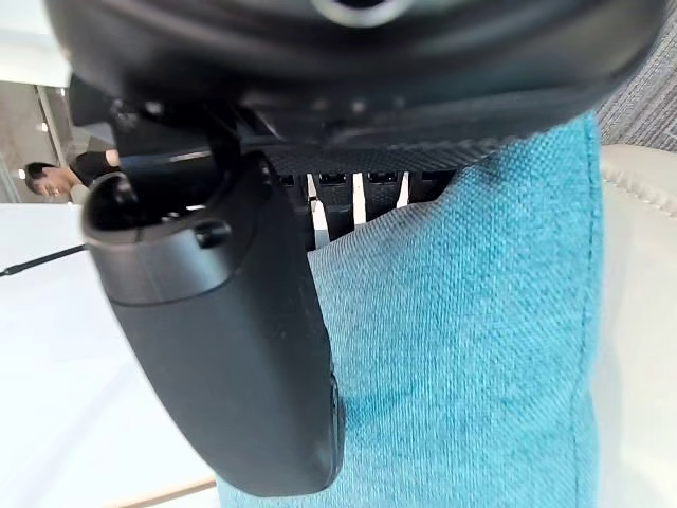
What's the camera's distance to pixel 259,402? (Unit: cm) A rough figure will do. Return JSON.
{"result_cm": 6}

Seen from the camera, which is farther off, pixel 513,249 or pixel 532,69? Return JSON.
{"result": "pixel 513,249"}

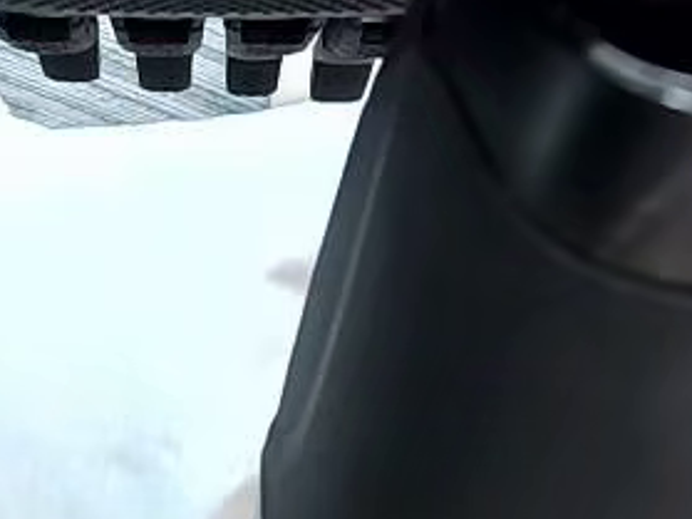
What's the camera's distance to the white cushion seen at 63,410? (Unit: cm) A rough figure will do. Return JSON.
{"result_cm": 33}

Seen from the camera, which is farther off, pixel 303,408 or pixel 8,155? Return JSON.
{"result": "pixel 8,155"}

